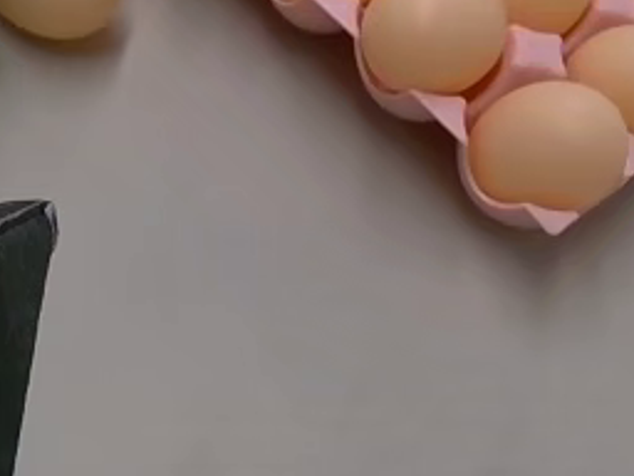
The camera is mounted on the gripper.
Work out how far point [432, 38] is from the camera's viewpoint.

about 27.3 cm

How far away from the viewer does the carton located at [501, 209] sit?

about 27.5 cm

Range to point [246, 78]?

about 31.1 cm

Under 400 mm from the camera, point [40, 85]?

yep

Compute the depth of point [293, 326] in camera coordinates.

about 25.9 cm

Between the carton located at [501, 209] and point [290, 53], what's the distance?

about 9.3 cm

